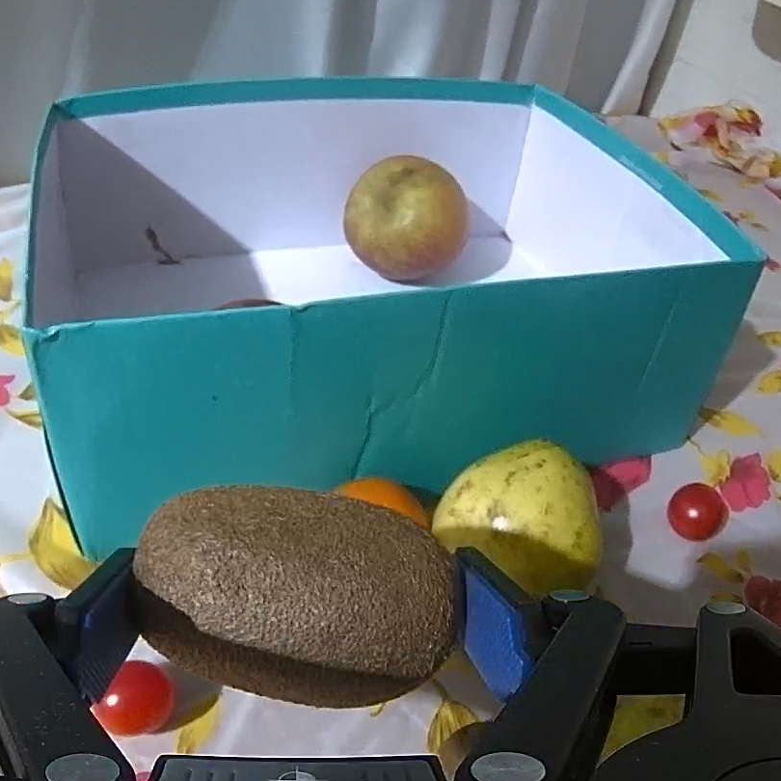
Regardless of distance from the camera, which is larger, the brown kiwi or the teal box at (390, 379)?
the teal box
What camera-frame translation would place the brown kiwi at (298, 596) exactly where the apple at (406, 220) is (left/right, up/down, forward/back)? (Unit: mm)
right: 59 millimeters, up: 125 millimeters, forward: 251 millimeters
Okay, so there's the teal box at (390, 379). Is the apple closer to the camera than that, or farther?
farther
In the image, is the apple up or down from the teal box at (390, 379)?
up
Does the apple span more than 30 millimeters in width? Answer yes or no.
yes
